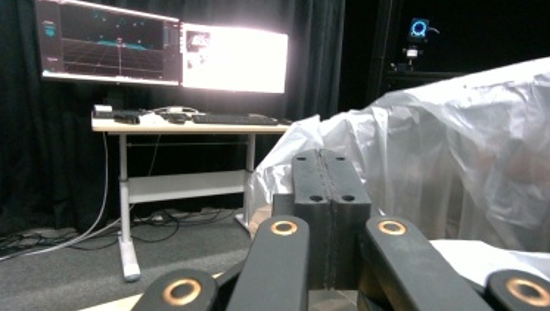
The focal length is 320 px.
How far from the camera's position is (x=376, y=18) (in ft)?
4.746

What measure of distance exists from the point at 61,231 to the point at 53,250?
199 millimetres

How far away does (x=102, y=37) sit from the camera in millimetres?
1539

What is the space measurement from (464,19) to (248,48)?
1.074 m

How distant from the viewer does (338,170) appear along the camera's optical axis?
10.5 cm

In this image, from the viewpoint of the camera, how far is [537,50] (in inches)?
39.34

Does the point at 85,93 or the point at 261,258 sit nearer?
the point at 261,258

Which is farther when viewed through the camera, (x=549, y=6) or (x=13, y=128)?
(x=13, y=128)

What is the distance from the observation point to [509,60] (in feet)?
3.502

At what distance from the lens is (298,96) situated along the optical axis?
2.366 m

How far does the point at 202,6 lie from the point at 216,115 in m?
0.728

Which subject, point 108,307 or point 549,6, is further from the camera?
point 549,6

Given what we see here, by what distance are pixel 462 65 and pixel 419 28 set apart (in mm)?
254

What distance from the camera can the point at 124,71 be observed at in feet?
5.306

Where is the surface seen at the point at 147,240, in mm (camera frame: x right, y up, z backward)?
(-722, -490, -1844)

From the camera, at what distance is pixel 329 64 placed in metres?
2.471

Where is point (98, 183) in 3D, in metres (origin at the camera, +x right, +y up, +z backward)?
(-1.006, -0.160, -1.850)
